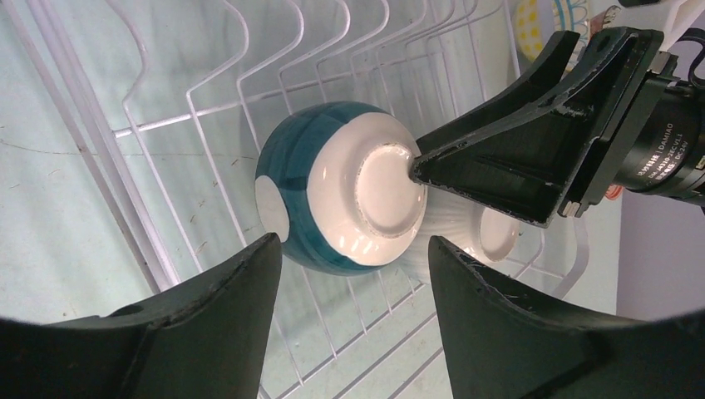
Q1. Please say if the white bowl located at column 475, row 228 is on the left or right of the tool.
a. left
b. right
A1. b.

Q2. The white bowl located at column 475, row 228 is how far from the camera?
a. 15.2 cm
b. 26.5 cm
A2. b.

